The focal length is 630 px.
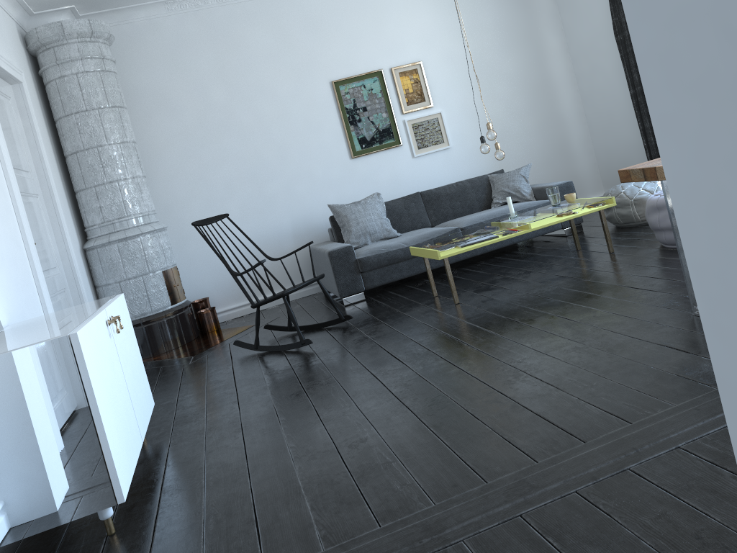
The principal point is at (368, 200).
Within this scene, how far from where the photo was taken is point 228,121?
6201 millimetres

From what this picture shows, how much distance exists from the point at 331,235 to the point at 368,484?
13.5 ft

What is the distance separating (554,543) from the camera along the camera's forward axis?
1.56 meters

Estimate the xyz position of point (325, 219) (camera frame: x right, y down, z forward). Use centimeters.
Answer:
(-43, 19, 641)

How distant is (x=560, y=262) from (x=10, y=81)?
14.1ft

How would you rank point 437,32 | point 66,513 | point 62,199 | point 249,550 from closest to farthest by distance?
point 249,550 → point 66,513 → point 62,199 → point 437,32

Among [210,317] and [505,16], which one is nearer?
[210,317]

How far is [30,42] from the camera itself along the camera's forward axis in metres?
5.30

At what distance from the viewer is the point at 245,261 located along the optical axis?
620 cm

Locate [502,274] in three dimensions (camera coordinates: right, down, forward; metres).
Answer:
(1.02, 0.57, 4.86)

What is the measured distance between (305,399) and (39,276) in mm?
1906

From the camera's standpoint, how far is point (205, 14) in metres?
6.18

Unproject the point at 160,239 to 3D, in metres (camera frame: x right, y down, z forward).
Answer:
(-1.81, 0.34, 5.52)

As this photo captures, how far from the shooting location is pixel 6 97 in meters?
4.55

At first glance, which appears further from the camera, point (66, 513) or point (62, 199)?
point (62, 199)

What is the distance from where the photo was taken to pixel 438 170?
22.0 ft

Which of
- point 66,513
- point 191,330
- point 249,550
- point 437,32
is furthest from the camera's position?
point 437,32

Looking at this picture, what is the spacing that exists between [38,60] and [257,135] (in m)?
2.00

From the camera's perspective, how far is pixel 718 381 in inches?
18.0

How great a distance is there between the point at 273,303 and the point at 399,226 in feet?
4.77

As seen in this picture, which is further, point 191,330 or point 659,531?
point 191,330

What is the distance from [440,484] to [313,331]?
2.73 m

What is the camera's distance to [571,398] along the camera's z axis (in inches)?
92.4
